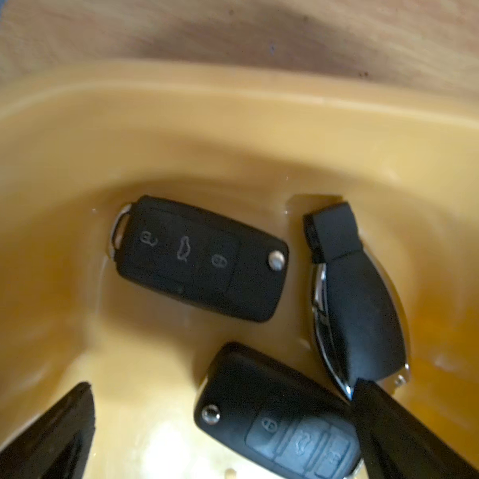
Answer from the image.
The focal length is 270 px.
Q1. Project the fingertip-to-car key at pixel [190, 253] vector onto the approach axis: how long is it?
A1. 0.025 m.

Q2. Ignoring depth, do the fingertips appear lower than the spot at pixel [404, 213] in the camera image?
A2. Yes.

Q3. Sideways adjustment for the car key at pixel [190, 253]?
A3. Left: 0.011 m.

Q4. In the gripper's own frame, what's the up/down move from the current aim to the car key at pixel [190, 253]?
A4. Up: 0.039 m.

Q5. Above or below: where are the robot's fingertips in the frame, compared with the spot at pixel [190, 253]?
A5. Below.

